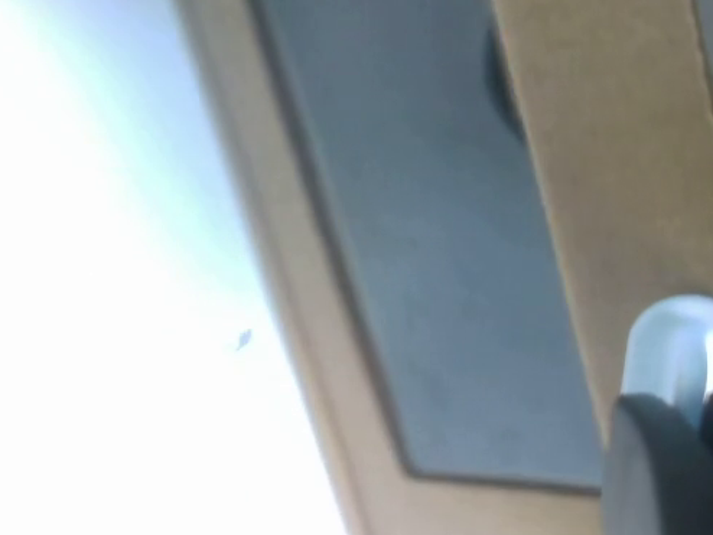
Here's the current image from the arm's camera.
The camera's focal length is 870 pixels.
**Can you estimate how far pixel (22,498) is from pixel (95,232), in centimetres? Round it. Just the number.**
8

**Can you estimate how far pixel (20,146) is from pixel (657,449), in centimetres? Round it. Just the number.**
21

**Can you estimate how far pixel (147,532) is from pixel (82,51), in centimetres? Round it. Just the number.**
15

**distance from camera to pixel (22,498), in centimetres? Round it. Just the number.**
24

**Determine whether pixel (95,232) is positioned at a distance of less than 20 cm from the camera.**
no

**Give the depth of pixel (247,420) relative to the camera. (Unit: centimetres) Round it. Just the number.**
30

